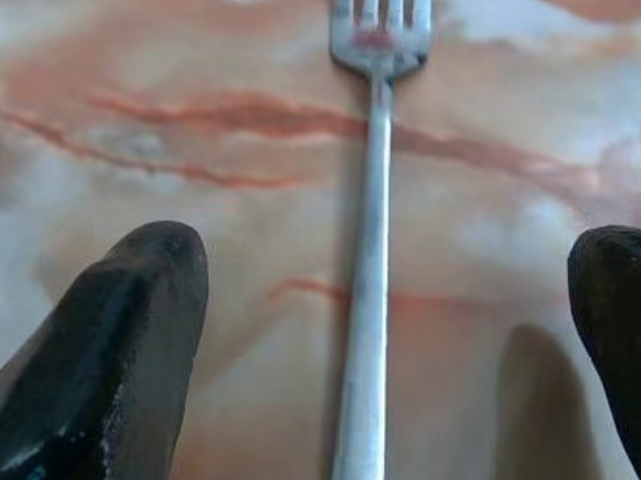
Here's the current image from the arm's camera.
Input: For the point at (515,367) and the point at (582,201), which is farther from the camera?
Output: Farther: the point at (582,201)
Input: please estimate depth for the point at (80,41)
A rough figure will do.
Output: About 6 in.
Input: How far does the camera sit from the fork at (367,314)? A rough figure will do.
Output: The camera is 4 in from the fork at (367,314).
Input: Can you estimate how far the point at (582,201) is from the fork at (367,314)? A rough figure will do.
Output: Roughly 2 in.
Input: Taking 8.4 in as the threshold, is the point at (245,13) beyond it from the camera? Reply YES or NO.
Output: NO.
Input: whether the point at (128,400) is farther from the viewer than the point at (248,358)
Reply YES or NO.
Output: NO.
